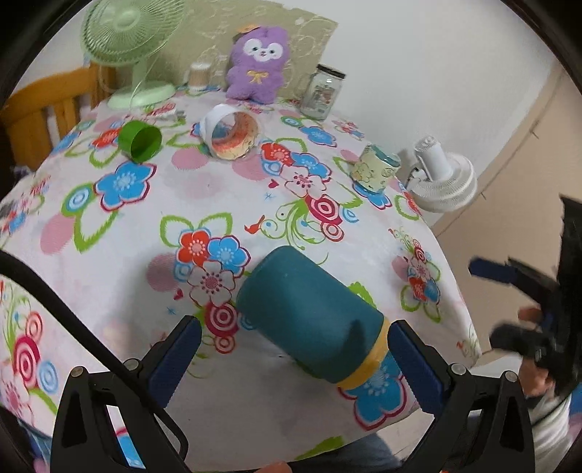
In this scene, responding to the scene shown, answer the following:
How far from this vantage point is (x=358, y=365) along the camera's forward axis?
13.4cm

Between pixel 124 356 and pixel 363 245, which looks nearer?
pixel 124 356

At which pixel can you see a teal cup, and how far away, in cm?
(309, 309), 14.3 cm

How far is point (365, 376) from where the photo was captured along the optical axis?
0.14 meters

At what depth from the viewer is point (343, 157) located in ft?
1.30

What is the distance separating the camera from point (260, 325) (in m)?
0.15

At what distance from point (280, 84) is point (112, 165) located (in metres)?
0.42

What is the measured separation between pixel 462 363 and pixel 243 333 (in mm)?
295

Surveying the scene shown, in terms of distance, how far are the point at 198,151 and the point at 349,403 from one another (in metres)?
0.35

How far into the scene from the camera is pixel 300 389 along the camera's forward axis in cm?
15.5

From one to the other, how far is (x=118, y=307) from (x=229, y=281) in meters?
0.10

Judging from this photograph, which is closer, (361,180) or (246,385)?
(246,385)

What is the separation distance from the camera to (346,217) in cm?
28.8

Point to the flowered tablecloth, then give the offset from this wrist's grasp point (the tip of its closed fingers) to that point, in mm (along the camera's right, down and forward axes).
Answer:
(218, 204), offset (-81, -89, 102)

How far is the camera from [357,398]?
0.16 meters

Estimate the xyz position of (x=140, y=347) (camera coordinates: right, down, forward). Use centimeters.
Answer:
(-11.7, 7.1, 13.1)

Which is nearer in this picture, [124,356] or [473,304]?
[124,356]

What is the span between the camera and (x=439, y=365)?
0.07 metres

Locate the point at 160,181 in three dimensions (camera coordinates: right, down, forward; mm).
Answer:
(-158, -87, 224)
